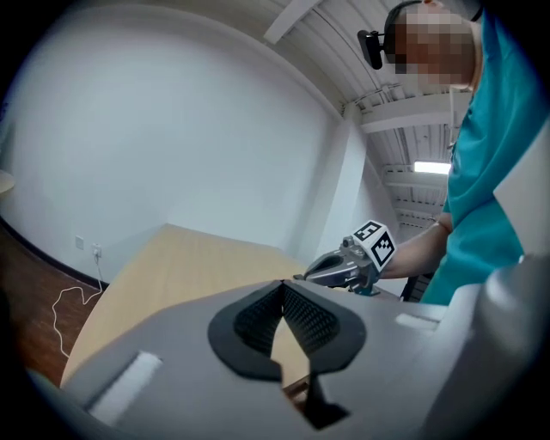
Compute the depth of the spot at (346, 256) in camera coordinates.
24 cm
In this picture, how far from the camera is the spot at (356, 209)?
211 cm
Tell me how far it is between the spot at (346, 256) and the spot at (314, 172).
133 cm
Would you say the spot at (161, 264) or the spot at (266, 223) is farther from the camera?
the spot at (266, 223)
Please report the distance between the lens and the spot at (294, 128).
115 cm
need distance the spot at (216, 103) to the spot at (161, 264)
113 cm
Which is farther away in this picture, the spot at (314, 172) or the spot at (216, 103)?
the spot at (314, 172)
